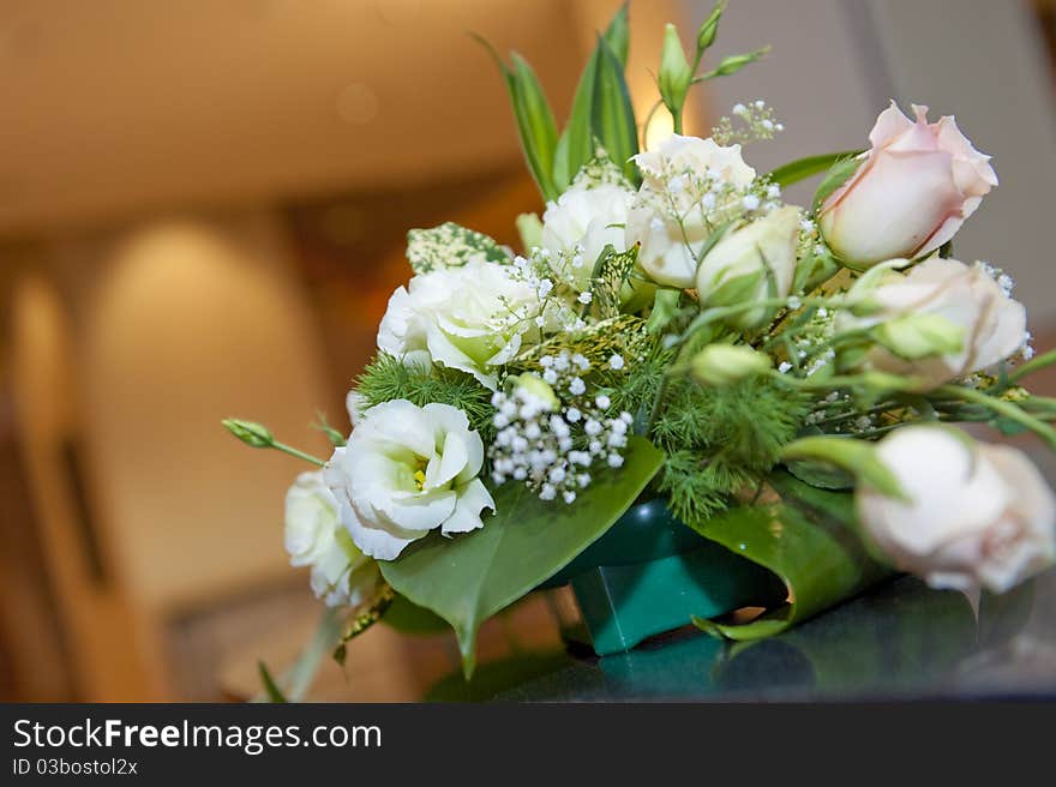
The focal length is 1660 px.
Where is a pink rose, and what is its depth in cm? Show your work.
Position in the image: (906, 191)
Endpoints: (835, 252), (966, 138)
Span in pixels = sqrt((966 - 835)^2 + (252 - 138)^2) = 174 px
Physical span: about 6.3 cm
Depth = focal length * physical span / span in pixels = 1660 * 6.3 / 174 = 60.1 cm
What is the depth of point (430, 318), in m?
0.628
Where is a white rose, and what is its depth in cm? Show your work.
Position in the image: (949, 302)
Endpoints: (841, 312), (1024, 324)
Span in pixels = sqrt((1024 - 841)^2 + (324 - 312)^2) = 183 px
Physical span: about 6.1 cm
Depth = focal length * physical span / span in pixels = 1660 * 6.1 / 183 = 55.3 cm
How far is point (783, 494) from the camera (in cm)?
62.0
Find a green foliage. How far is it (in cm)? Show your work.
Position in the image: (514, 548)
Endpoints: (415, 604), (663, 460)
Span in pixels = sqrt((663 - 415)^2 + (604 - 460)^2) = 287 px
Physical span: about 10.3 cm
Depth = focal length * physical span / span in pixels = 1660 * 10.3 / 287 = 59.6 cm
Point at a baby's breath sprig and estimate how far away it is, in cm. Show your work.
Position in the image: (557, 428)
Endpoints: (521, 481), (613, 355)
Span in pixels = sqrt((613 - 521)^2 + (481 - 355)^2) = 156 px
Physical span: about 5.7 cm
Depth = focal length * physical span / span in pixels = 1660 * 5.7 / 156 = 60.7 cm
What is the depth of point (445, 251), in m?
0.709
